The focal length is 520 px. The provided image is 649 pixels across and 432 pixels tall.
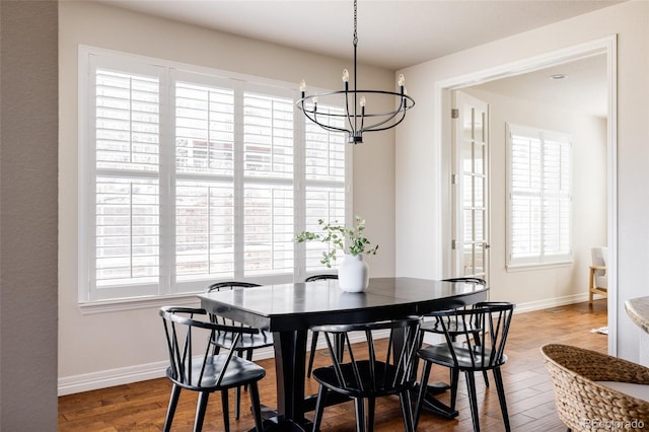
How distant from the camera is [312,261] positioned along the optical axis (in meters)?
4.97

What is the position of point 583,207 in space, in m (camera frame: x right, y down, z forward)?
(3.99, -0.13, 8.05)

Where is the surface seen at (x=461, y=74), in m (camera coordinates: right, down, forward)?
(1.31, -1.35, 4.98)

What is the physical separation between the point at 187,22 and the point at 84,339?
8.47 ft

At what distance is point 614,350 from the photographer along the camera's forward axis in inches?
149

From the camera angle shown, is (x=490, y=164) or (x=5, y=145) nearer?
(x=5, y=145)

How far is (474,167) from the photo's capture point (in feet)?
18.0

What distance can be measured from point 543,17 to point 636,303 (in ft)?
9.52

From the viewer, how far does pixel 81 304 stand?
12.3 ft

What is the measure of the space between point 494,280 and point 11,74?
6.41 m

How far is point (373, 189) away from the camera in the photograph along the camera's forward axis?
18.1ft

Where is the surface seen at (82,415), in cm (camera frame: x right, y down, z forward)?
(-154, 127, 333)

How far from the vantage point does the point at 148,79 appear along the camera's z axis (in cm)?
404

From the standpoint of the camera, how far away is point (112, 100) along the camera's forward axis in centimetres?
385

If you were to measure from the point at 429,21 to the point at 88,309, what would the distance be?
3.42 m

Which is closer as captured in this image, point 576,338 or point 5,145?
point 5,145

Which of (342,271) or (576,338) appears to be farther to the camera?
(576,338)

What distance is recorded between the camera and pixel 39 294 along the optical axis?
3.83ft

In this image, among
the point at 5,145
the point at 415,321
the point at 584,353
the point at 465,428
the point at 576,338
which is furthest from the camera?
the point at 576,338

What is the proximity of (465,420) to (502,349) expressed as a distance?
65cm

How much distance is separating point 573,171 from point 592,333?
2981 mm

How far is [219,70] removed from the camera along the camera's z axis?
4.42 meters

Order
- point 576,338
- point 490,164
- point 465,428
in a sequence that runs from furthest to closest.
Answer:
point 490,164 > point 576,338 > point 465,428
